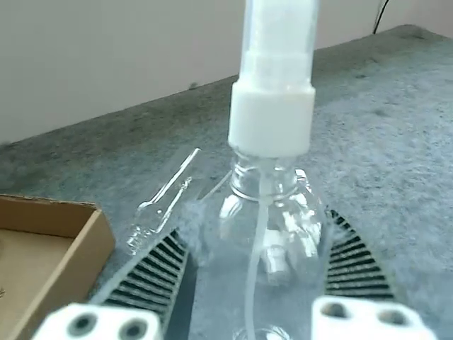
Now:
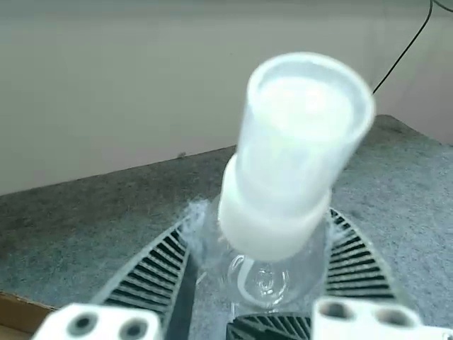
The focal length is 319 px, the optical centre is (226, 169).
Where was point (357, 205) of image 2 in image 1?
[380, 105]
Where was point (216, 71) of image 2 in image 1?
out of view
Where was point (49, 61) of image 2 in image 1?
out of view
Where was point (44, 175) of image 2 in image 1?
[63, 113]
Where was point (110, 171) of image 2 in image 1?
[126, 106]
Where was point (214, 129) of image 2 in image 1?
[224, 54]
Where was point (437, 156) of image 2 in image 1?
out of view
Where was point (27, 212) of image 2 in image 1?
[52, 148]
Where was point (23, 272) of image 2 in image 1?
[56, 193]
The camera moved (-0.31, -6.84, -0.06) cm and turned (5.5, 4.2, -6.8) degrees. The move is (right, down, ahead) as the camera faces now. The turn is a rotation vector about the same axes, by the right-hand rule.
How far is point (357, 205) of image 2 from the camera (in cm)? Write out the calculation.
In image 1: (380, 105)
Lens distortion: small
With the camera's turn undone = (380, 105) rotated by (-5.5, -4.2, 6.8) degrees = (355, 154)
Disparity in y = 154 - 205 = -51 px
Pixels from centre = 154 - 169 = -15 px
Depth = (focal length * move down - pixels from centre * move ahead) / disparity = (319 * (-6.84) - (-15) * (-0.06)) / (-51) = (-2181.96 - 0.9) / (-51) = -2182.86 / (-51) = 42.8 cm
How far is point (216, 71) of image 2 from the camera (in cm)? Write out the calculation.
In image 1: out of view, so can't triangulate
Estimated depth ≈ 46.5 cm
